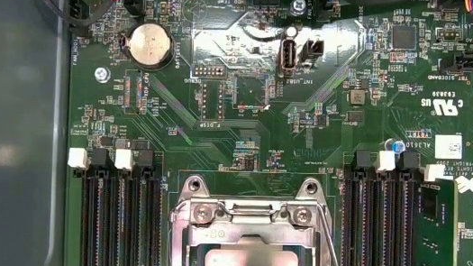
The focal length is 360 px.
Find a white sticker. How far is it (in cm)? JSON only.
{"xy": [449, 144], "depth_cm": 17.1}
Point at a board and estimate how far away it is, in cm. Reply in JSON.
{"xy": [224, 115], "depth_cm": 17.2}
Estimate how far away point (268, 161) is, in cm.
17.1
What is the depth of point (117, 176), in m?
0.164
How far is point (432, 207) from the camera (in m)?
0.152
